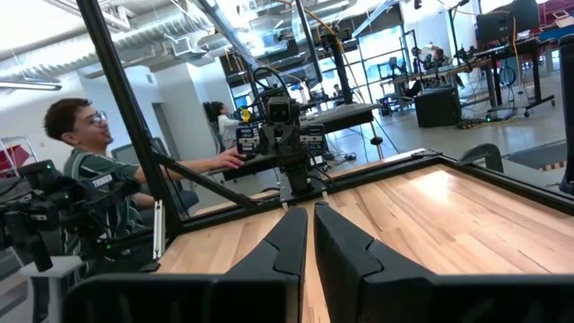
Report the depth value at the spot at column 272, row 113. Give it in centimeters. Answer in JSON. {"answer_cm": 60.9}
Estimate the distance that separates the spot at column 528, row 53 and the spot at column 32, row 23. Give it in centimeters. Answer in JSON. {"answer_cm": 600.6}
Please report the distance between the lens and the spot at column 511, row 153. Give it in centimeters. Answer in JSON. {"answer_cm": 276.3}
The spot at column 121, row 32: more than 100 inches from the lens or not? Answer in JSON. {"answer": true}
